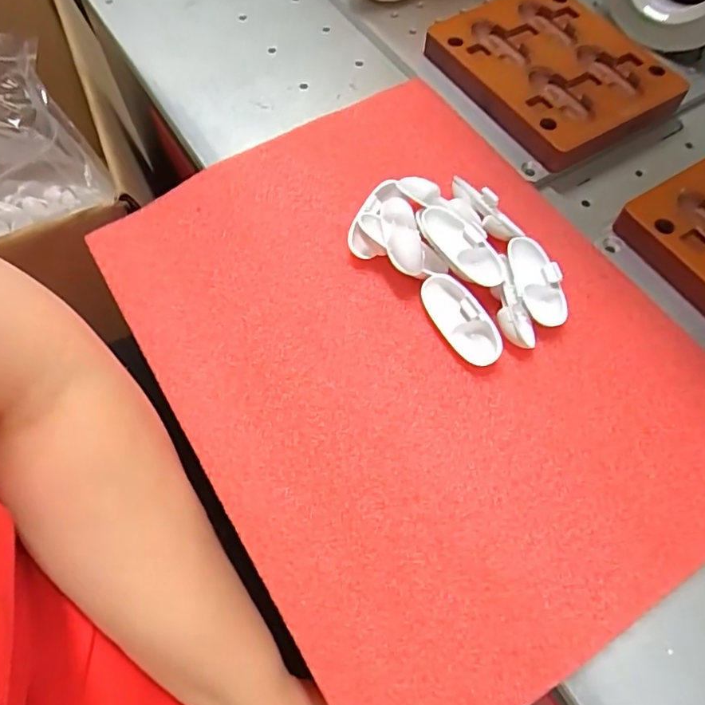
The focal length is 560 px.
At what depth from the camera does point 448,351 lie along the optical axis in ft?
1.00

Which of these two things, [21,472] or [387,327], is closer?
[21,472]

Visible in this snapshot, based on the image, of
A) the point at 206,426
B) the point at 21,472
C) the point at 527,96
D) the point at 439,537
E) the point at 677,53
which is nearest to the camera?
the point at 21,472

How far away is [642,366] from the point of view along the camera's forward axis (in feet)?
0.99

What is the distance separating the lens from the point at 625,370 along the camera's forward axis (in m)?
0.30

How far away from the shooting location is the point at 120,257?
0.35 meters

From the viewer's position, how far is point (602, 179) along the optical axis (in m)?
0.38

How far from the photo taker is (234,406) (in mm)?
303

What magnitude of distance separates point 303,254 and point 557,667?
9.70 inches

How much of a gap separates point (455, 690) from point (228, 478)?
14.3 cm

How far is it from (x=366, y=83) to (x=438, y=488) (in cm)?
31.0

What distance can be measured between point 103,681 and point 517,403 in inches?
9.61

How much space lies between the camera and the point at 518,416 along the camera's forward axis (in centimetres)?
29.0

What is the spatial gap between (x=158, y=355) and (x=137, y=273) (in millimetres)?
61

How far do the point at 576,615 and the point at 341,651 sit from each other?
106 mm

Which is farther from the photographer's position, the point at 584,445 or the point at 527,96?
the point at 527,96

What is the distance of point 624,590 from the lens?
0.25 m

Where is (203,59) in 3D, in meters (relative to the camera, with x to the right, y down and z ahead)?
(-0.118, -0.232, 0.437)

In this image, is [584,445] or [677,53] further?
[677,53]

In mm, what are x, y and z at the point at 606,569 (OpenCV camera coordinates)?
(116, 99, 256)

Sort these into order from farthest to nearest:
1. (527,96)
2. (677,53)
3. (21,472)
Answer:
(677,53) > (527,96) > (21,472)

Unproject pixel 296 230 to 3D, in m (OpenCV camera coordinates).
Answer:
(-0.035, -0.076, 0.346)

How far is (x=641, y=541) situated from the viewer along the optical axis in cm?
26.1
